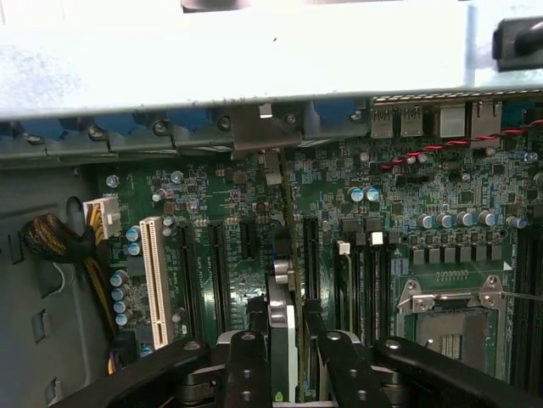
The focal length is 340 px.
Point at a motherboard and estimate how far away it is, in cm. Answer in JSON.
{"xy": [404, 248], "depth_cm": 22.2}
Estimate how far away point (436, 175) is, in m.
0.21
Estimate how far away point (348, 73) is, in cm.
6.3
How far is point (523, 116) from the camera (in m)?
0.21
